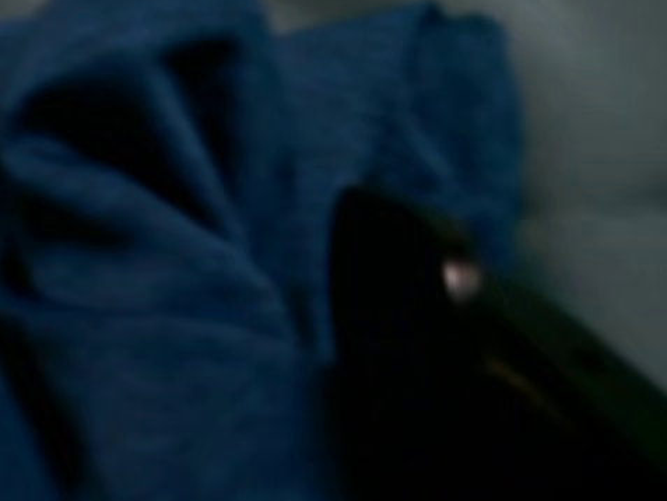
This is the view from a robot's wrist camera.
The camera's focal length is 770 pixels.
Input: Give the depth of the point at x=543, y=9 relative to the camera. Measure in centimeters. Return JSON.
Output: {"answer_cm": 17.2}
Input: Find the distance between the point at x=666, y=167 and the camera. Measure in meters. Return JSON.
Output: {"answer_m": 0.161}
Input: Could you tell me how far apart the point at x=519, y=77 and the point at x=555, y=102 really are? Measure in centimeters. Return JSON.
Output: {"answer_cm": 0.9}
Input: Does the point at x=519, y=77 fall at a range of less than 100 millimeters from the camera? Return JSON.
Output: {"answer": false}
